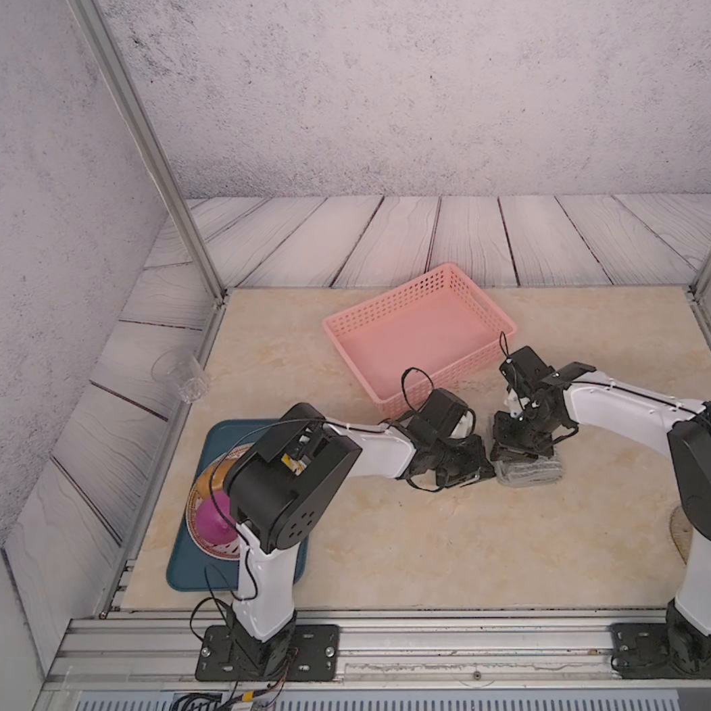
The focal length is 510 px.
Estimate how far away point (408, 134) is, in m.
0.980
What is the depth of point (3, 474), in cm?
64.8
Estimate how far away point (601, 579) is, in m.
0.816
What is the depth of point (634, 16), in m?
0.828
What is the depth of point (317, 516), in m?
0.534
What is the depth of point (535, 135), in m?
0.978
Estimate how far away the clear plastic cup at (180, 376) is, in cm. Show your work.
Actual size ~ 11.9 cm
Edges: (159, 354), (202, 397)
Size in the image = sqrt((202 - 159)**2 + (397 - 354)**2) = 61 px
Distance from the camera = focal length * actual size / size in the image = 510 * 11.9 / 61 = 99.5 cm
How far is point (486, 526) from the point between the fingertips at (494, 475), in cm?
9.1
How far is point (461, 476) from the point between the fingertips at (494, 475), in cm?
10.2
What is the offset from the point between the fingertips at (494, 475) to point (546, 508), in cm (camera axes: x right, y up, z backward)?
8.7, -4.9, 3.1
